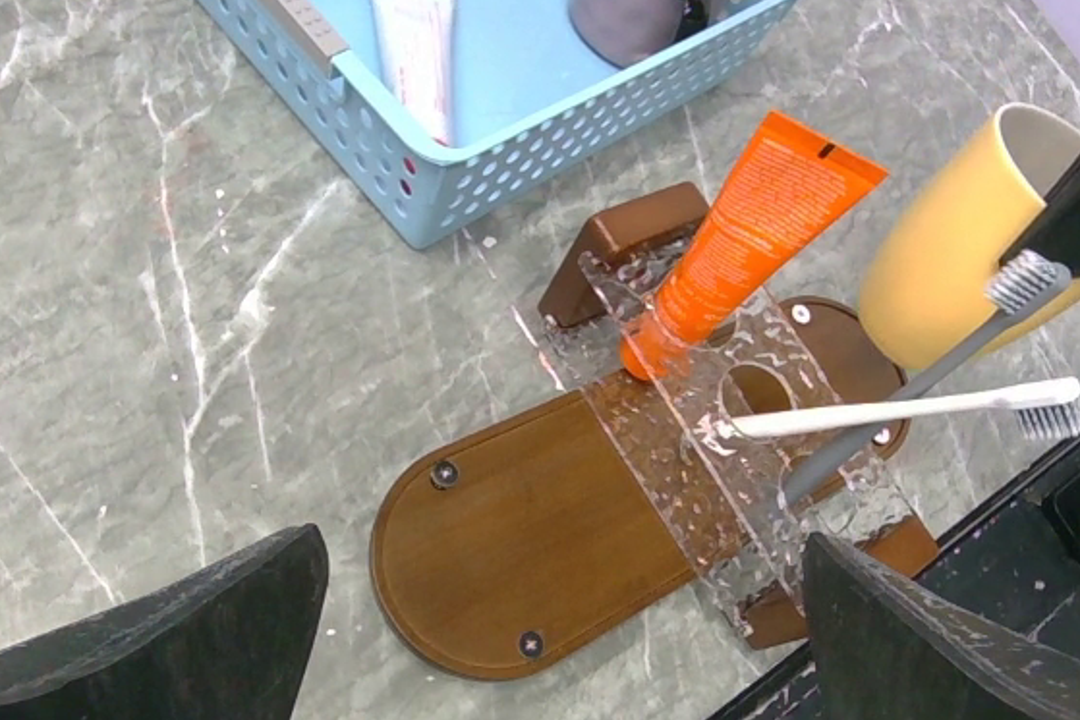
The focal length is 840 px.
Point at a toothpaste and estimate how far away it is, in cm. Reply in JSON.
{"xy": [412, 49], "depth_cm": 42.3}
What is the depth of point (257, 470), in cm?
34.8
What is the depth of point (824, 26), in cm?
59.4
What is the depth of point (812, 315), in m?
0.453
